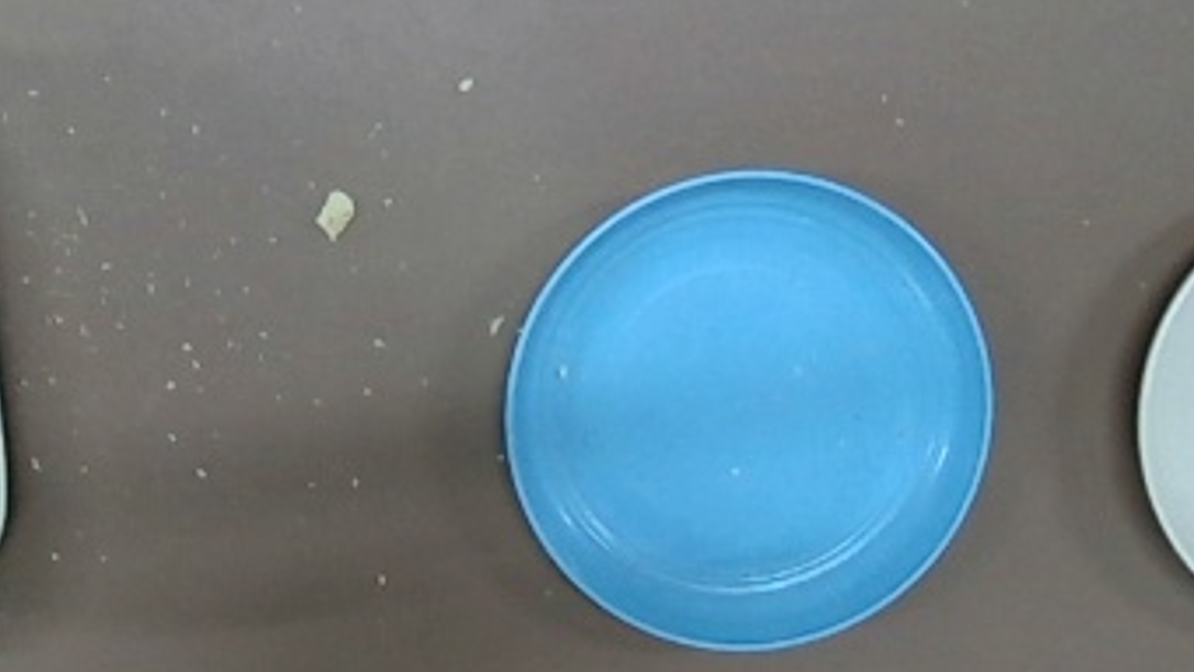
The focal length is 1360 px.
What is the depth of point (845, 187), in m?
0.559
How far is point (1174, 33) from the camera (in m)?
0.553
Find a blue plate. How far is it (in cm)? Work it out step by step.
Location: (751, 362)
Endpoints: (576, 583), (921, 239)
Size in the image = √((921 - 576)² + (583 - 239)²) = 487 px
True size ≈ 19.8 cm
Depth = focal length × true size / size in the image = 1360 × 19.8 / 487 = 55.3 cm
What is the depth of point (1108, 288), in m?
0.564
